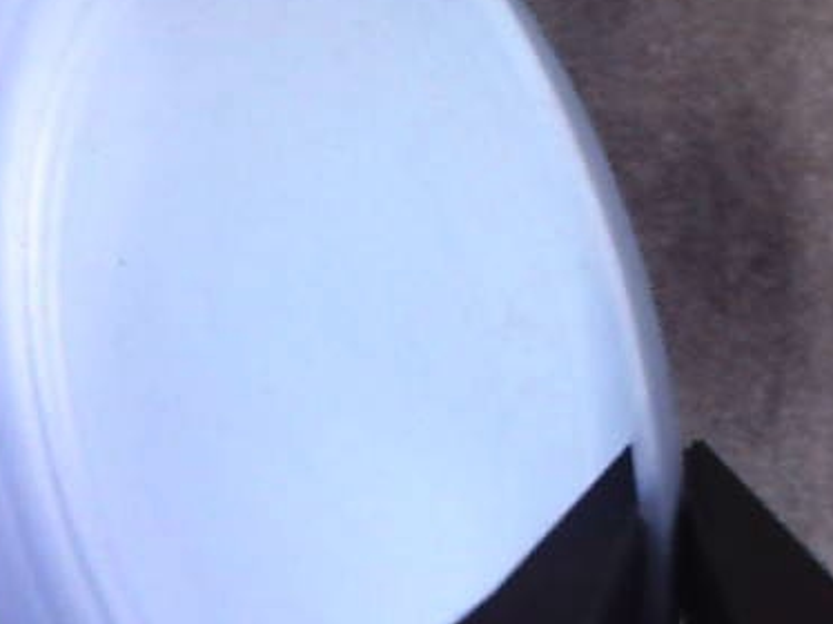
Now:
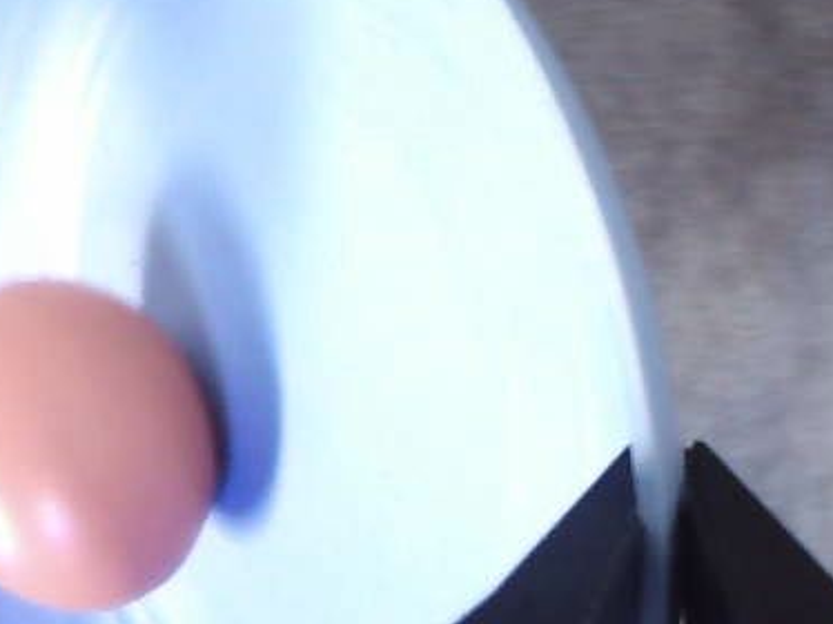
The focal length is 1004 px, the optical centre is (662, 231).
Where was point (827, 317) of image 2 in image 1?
hidden
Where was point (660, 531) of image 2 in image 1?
on the gripper
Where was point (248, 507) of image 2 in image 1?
out of view
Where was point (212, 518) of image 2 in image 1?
out of view
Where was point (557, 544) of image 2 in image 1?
on the gripper
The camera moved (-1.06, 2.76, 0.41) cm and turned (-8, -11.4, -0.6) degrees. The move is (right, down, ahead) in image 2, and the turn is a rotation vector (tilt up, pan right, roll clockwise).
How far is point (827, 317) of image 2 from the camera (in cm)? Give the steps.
In image 1: hidden, so can't triangulate
Depth ≈ 19.6 cm
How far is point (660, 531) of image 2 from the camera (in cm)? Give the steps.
In image 1: it moves with the camera, so can't triangulate
Depth ≈ 10.1 cm
